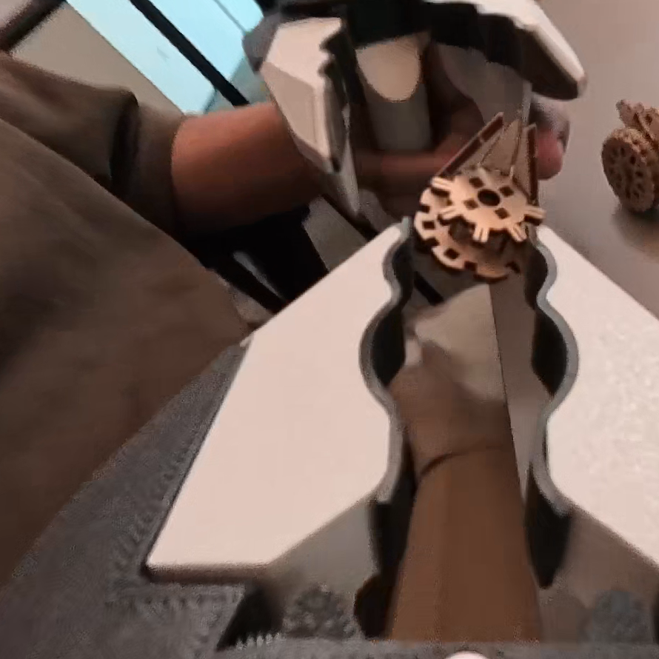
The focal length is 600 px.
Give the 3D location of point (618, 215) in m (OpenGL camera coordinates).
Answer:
(0.123, 0.049, -0.229)

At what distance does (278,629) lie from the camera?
7.2cm

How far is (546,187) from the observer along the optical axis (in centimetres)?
27.3

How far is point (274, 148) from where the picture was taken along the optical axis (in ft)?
1.244

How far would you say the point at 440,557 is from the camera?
0.930 feet

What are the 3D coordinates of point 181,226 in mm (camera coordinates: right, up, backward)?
(-90, 70, -422)

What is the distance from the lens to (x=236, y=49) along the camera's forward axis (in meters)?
4.550

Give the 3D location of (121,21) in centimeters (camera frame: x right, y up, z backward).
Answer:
(-115.2, 181.8, -373.2)

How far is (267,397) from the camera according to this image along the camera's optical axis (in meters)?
0.090

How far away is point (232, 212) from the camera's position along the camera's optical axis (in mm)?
412

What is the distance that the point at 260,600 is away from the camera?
0.068 metres

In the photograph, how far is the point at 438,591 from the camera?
27.4 cm
